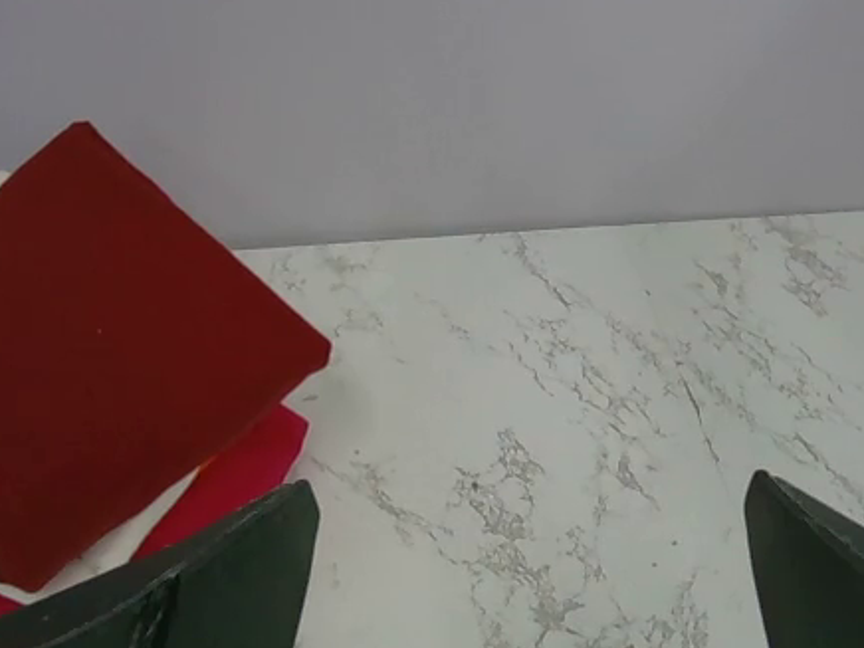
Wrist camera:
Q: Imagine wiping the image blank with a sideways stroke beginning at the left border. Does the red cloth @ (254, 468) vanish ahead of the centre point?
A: yes
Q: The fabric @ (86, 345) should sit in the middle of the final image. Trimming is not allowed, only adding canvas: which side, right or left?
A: left
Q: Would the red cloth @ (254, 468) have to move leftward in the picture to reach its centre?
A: no
